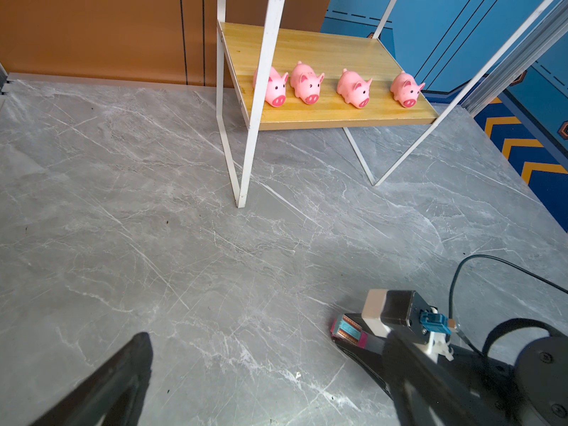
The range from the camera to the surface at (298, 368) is 12.1 in.
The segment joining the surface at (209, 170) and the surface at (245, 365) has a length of 11.1 in.
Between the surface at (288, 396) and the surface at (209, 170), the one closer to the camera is the surface at (288, 396).
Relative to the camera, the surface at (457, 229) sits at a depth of 19.8 in.
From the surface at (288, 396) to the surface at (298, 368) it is 1.2 in.
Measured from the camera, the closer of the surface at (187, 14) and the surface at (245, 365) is the surface at (245, 365).
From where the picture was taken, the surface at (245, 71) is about 11.7 in away.
